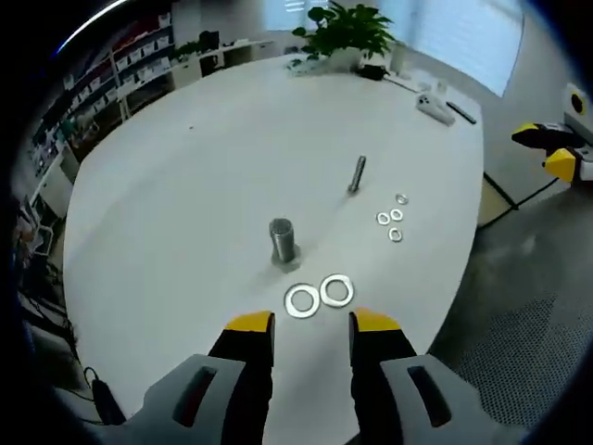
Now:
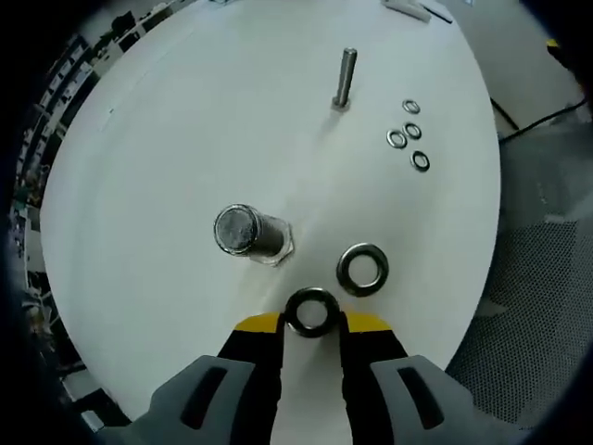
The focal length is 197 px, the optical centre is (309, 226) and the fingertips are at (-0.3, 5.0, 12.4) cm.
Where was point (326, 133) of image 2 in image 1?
[337, 206]
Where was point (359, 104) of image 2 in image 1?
[365, 193]
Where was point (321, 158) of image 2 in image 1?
[330, 220]
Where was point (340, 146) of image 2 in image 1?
[343, 217]
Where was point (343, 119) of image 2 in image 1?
[350, 200]
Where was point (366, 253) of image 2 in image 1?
[342, 282]
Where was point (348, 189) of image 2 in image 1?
[341, 242]
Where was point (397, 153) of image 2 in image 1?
[380, 228]
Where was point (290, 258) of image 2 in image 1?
[296, 268]
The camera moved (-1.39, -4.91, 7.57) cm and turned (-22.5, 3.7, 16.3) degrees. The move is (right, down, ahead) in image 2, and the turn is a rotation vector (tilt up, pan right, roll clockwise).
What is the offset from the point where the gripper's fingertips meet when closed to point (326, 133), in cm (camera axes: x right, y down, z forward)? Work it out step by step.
In image 1: (337, 206)
Lens distortion: too large to triangulate
Estimated depth ≈ 14.4 cm
Right of the camera ≈ 1.3 cm
Down from the camera ≈ -7.4 cm
From the fingertips = (right, down, depth) − fingertips = (1.3, -7.4, 14.4) − (-0.3, 5.0, 12.4) = (1.6, -12.4, 2.0) cm
Would the fingertips close on that exact spot? no
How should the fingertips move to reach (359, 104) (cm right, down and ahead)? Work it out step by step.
In image 1: (365, 193)
Lens distortion: too large to triangulate
Estimated depth ≈ 14.9 cm
Right of the camera ≈ 4.5 cm
Down from the camera ≈ -11.0 cm
From the fingertips = (right, down, depth) − fingertips = (4.5, -11.0, 14.9) − (-0.3, 5.0, 12.4) = (4.8, -16.0, 2.5) cm
Would the fingertips close on that exact spot? no
